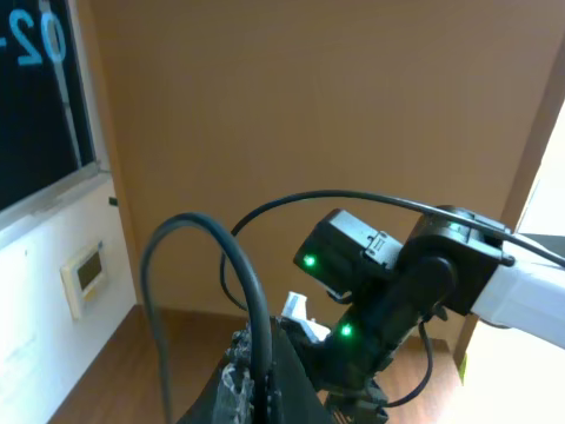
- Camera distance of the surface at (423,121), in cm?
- Looks like 72.9cm.
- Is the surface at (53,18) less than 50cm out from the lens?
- no
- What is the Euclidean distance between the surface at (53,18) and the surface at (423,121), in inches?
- Just about 29.7in.
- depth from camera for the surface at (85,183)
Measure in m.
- The depth is 0.802m.
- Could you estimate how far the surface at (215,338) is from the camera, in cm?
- Around 91.8cm.
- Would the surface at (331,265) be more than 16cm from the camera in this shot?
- yes
